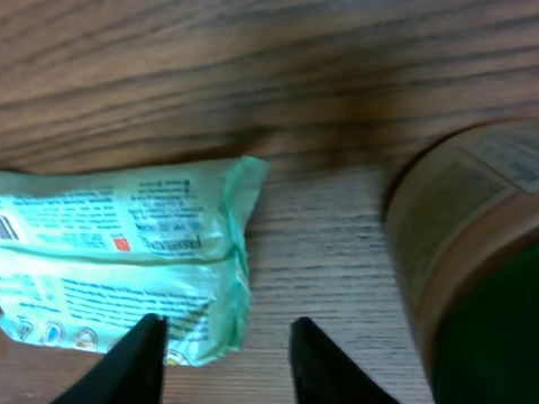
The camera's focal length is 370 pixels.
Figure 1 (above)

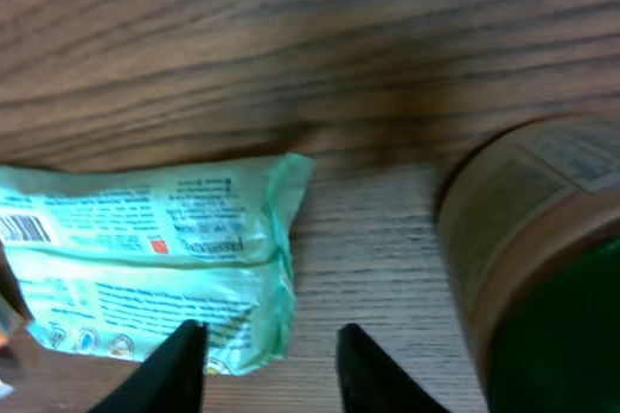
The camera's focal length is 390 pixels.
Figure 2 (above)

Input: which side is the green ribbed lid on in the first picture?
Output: right
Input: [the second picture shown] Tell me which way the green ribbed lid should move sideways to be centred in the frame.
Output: left
